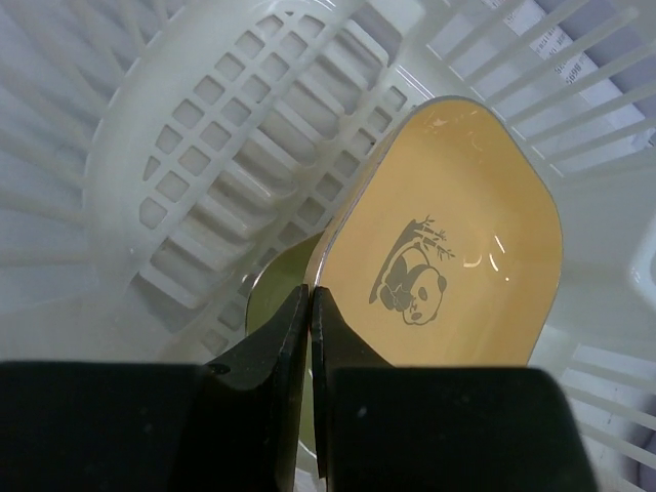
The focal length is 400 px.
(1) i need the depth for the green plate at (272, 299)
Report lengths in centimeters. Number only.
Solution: 25.8
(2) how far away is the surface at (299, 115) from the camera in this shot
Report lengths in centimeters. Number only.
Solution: 27.9
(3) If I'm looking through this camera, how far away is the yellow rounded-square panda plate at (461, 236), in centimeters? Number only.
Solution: 21.4
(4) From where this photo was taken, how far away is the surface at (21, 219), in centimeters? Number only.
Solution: 23.3
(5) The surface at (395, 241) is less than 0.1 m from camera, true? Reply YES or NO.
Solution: NO
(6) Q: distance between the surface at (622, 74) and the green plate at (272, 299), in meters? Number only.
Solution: 0.249
